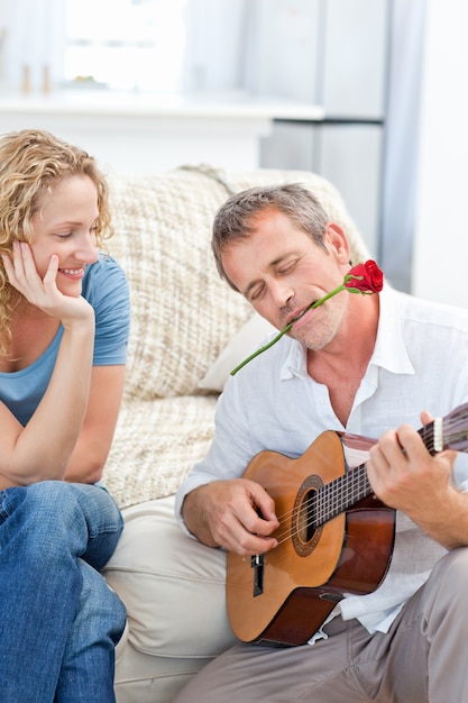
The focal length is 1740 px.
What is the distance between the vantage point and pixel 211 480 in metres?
3.10

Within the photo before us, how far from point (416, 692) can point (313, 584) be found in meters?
0.24

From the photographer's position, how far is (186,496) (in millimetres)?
3086

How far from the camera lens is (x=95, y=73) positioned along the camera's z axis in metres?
9.15

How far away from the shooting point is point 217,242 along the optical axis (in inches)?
114

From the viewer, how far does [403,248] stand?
9082 mm

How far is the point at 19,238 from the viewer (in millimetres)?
2887

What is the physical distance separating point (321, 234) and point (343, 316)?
15 centimetres

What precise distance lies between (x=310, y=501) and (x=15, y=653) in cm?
53

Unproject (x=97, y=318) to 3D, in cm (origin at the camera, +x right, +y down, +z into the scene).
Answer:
(-25, -6, 315)

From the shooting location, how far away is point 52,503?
273 centimetres

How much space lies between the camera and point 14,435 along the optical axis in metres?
2.94

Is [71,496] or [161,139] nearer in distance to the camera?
[71,496]

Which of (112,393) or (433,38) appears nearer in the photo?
(112,393)

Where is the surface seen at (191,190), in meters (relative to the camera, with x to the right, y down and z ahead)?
(-0.11, -0.42, 4.52)

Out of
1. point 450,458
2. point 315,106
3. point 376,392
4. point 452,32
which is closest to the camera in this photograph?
point 450,458

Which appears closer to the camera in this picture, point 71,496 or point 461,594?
point 461,594

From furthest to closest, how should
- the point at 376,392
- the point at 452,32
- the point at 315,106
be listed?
the point at 315,106 → the point at 452,32 → the point at 376,392

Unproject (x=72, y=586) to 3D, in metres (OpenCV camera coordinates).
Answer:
(-0.24, 0.36, 2.64)

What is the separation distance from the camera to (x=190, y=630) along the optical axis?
9.83ft

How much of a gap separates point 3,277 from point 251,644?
0.75 metres

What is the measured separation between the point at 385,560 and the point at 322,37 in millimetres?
6428

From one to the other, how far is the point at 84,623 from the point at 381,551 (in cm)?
48
